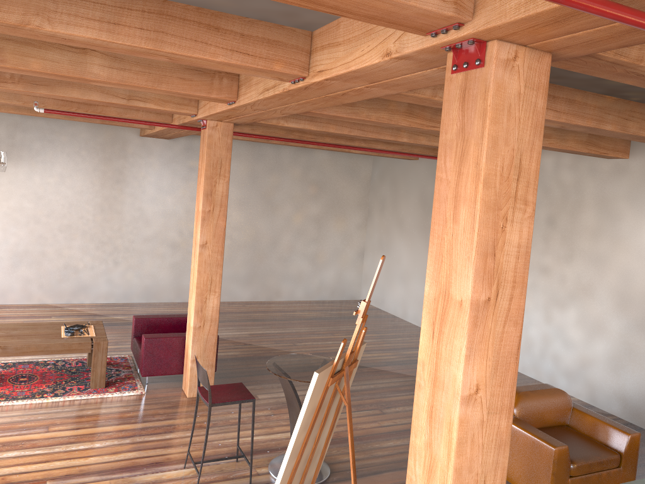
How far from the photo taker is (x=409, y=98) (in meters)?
3.81

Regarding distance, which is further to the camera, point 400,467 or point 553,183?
point 553,183

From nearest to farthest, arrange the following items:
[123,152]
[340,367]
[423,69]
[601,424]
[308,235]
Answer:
1. [423,69]
2. [340,367]
3. [601,424]
4. [123,152]
5. [308,235]

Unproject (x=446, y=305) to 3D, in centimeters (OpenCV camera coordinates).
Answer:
(50, 36, 225)

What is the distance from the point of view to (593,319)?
23.4ft

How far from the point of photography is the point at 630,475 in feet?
16.0

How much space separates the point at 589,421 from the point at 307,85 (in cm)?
413

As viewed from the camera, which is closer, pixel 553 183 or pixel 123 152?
pixel 553 183

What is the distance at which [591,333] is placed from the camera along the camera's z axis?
7.14 meters

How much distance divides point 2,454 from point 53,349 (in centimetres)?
142

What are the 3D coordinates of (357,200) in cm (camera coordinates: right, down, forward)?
(77, -35, 1225)

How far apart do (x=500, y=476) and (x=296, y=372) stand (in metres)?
2.55

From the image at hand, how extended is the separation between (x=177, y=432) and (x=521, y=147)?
453 cm

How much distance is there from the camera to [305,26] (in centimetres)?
323

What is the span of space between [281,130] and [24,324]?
4079mm

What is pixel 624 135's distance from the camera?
471 centimetres

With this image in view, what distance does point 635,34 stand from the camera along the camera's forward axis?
1883 millimetres

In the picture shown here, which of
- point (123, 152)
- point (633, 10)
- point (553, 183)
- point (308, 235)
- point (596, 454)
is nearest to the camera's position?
point (633, 10)

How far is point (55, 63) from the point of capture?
160 inches

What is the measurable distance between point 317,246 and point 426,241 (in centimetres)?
255

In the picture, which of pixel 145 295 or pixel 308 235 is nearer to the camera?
pixel 145 295

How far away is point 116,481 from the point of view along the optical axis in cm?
444

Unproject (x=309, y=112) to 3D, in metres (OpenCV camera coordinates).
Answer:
(-0.12, -0.93, 5.01)
